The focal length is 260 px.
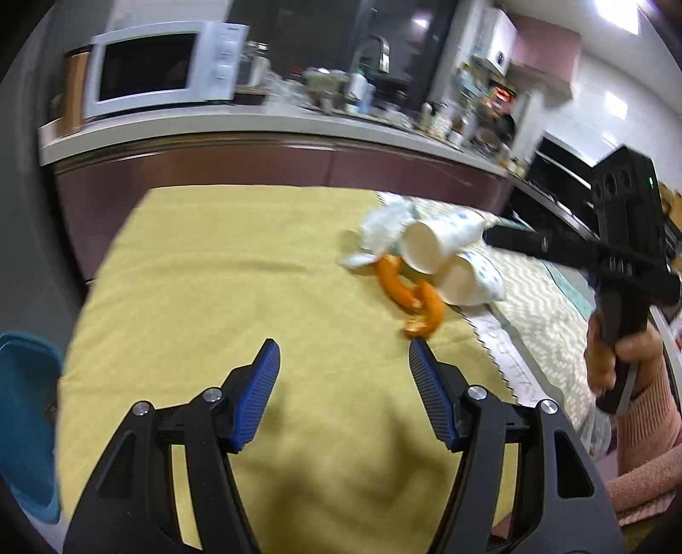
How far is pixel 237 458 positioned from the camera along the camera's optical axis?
111mm

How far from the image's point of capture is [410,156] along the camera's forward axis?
879mm

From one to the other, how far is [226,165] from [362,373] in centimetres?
57.5

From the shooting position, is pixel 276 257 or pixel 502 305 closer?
pixel 276 257

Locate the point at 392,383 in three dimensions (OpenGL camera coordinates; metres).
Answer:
(0.036, -0.077, -0.179)

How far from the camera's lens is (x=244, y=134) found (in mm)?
520

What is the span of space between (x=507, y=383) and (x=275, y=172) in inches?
26.13

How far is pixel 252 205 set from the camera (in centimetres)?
31.8

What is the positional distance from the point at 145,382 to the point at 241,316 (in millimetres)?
90

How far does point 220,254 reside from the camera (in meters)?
0.233

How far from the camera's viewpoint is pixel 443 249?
23.5 centimetres

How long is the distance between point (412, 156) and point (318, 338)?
0.900 metres

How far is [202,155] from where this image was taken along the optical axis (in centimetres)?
49.0

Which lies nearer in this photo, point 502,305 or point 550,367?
point 550,367

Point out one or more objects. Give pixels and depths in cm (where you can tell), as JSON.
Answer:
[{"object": "crumpled tissue", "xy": [386, 226], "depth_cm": 27.5}, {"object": "pale zigzag-patterned cloth", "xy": [537, 298], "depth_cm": 34.9}, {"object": "yellow cloth", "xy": [213, 277], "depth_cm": 21.0}, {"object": "pink sleeve", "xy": [648, 431]}, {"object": "white microwave", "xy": [166, 66]}, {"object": "cluttered kitchen counter", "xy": [256, 128], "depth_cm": 51.8}]

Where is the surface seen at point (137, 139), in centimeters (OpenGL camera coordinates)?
(-42.7, 28.7, -36.0)

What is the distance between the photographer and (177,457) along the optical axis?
97 mm

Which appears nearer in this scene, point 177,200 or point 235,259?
point 235,259
